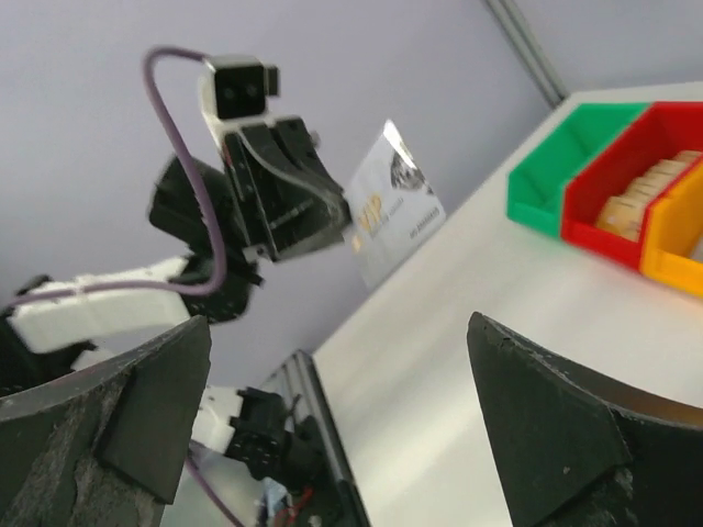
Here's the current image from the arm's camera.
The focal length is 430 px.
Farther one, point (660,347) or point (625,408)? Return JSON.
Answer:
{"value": "point (660,347)"}
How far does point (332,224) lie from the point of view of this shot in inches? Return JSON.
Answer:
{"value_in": 10.1}
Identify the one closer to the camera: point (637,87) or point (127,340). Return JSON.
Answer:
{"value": "point (637,87)"}
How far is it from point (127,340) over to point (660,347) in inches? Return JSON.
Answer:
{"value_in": 31.1}
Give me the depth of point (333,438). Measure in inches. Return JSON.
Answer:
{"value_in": 24.1}
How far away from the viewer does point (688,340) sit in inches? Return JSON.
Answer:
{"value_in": 14.6}
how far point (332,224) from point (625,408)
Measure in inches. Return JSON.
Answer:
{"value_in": 7.8}
